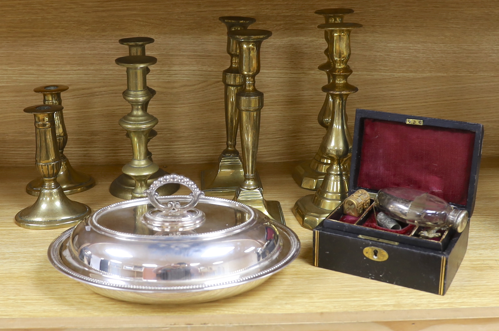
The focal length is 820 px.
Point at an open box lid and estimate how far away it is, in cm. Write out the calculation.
Position in the image: (416, 155)
Edge pixels: (353, 144), (479, 167)
Span in pixels = sqrt((479 - 353)^2 + (167 - 144)^2) = 128 px
Physical span ≈ 15.7 cm
Depth = focal length * physical span / span in pixels = 820 * 15.7 / 128 = 100.6 cm
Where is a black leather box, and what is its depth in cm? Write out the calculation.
Position in the image: (404, 168)
Edge pixels: (372, 278), (436, 119)
Span in pixels = sqrt((436 - 372)^2 + (278 - 119)^2) = 171 px
Physical span ≈ 20.2 cm
Depth = focal length * physical span / span in pixels = 820 * 20.2 / 171 = 96.9 cm
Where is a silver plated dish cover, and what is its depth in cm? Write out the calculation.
Position in the image: (173, 247)
Edge pixels: (48, 251), (299, 243)
Span in pixels = sqrt((299 - 48)^2 + (251 - 243)^2) = 251 px
Physical span ≈ 26.5 cm
Depth = focal length * physical span / span in pixels = 820 * 26.5 / 251 = 86.6 cm
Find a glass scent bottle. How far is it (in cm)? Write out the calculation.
Position in the image: (419, 208)
Edge pixels: (376, 197), (466, 221)
Span in pixels = sqrt((466 - 376)^2 + (221 - 197)^2) = 93 px
Physical span ≈ 10.5 cm
Depth = focal length * physical span / span in pixels = 820 * 10.5 / 93 = 92.6 cm
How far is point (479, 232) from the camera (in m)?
1.024
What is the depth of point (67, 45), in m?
1.204
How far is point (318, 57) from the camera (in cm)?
123.9
